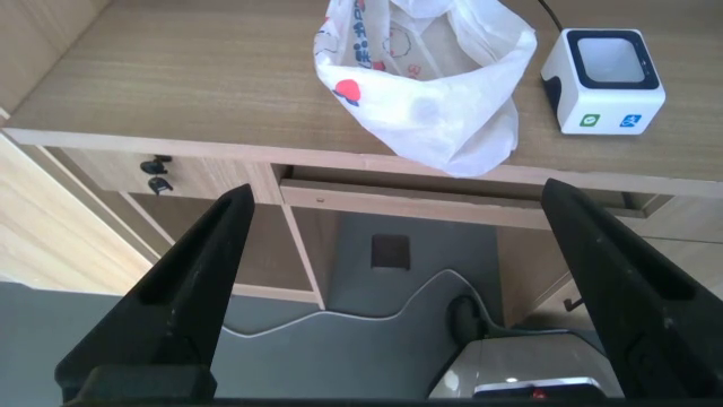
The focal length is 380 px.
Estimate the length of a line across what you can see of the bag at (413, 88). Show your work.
Physical span ≈ 19.7 cm
Endpoints: (328, 88), (514, 88)
Span in the image = 514 - 328 = 186 px
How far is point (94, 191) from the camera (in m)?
0.605
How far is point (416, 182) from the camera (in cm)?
52.9
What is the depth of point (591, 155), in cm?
43.2
